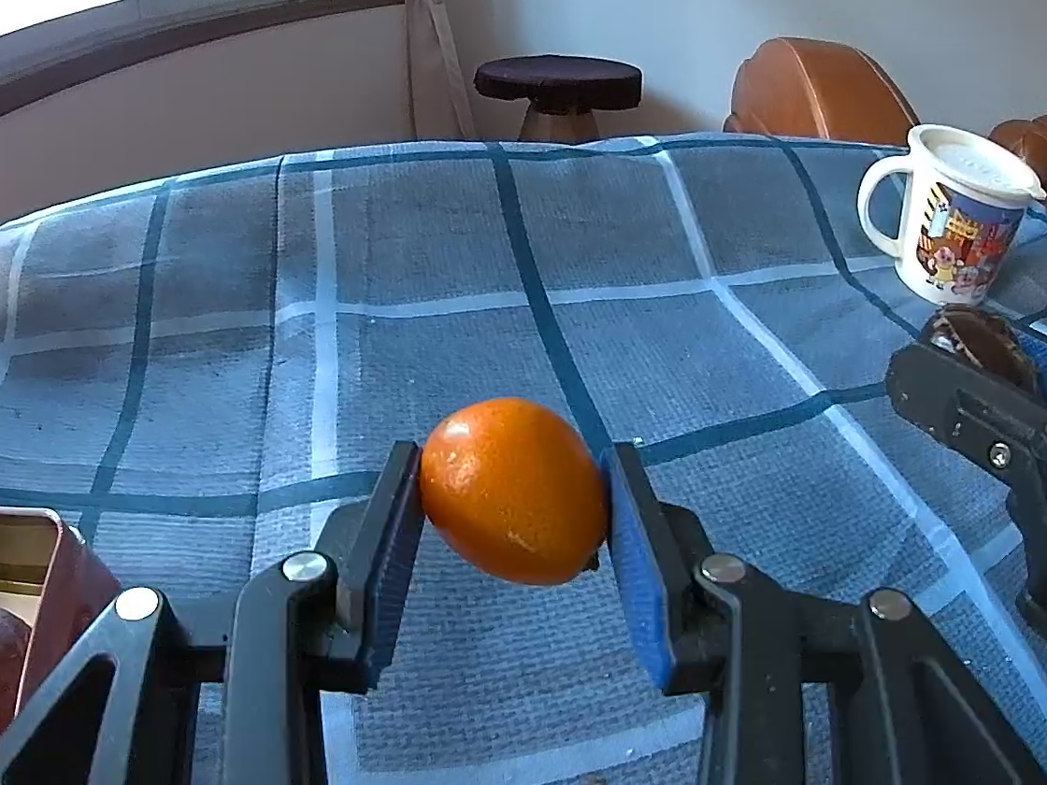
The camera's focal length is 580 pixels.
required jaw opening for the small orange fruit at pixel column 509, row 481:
1.6 inches.
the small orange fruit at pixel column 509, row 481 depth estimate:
4.0 inches.
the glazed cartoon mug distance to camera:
9.7 inches.
